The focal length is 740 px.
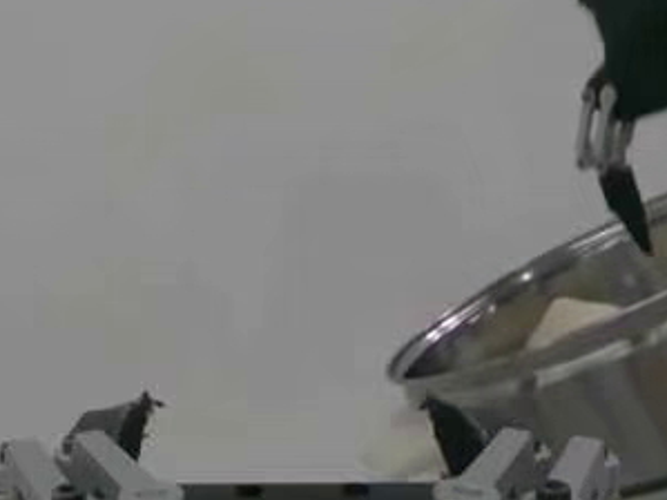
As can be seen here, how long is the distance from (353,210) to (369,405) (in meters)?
0.186

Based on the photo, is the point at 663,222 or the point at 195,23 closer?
the point at 663,222

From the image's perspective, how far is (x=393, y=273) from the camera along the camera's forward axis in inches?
28.64

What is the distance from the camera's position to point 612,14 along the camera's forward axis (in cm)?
47.0

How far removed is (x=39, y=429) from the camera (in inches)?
24.25

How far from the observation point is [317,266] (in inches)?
27.78

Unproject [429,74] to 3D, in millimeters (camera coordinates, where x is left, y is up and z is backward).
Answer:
(-95, 178, -767)

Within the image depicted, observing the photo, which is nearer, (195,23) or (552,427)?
(552,427)

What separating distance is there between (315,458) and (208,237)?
22.6 centimetres

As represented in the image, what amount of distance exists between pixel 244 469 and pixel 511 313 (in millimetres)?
287

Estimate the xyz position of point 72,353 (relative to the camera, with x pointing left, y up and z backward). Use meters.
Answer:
(0.232, -0.092, -0.632)

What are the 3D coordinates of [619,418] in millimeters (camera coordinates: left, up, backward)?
(-115, -68, -314)

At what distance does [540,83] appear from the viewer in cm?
80.1

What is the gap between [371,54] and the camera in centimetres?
75.2

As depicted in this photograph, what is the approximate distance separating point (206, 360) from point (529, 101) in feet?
1.405

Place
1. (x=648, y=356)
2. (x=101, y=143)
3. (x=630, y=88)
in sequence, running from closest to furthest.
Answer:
(x=648, y=356), (x=630, y=88), (x=101, y=143)

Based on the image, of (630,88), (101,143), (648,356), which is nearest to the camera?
(648,356)

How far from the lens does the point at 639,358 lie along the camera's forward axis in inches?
12.16

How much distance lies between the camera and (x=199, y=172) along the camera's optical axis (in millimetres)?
684

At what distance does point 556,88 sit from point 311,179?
0.947 ft

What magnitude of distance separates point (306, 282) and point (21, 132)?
29.7 cm

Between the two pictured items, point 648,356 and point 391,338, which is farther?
point 391,338

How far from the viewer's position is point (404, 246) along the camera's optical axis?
73.5cm
